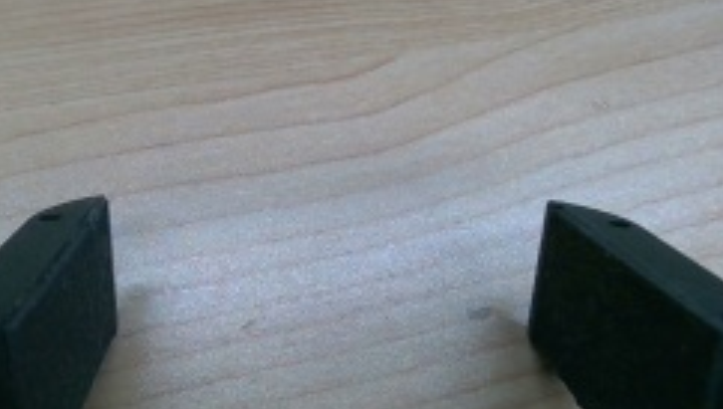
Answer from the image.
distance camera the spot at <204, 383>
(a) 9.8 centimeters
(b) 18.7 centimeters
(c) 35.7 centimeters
(a) 9.8 centimeters
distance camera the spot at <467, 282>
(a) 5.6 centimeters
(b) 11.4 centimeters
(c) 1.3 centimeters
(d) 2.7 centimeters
(b) 11.4 centimeters
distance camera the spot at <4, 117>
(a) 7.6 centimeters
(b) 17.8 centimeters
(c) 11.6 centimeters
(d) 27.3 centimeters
(c) 11.6 centimeters
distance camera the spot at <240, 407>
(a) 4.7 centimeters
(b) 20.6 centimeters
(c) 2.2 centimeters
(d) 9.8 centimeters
(d) 9.8 centimeters
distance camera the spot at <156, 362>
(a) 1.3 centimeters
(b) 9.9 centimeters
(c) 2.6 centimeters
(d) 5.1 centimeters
(b) 9.9 centimeters
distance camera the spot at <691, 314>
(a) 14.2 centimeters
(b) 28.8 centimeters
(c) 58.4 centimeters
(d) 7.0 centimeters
(d) 7.0 centimeters
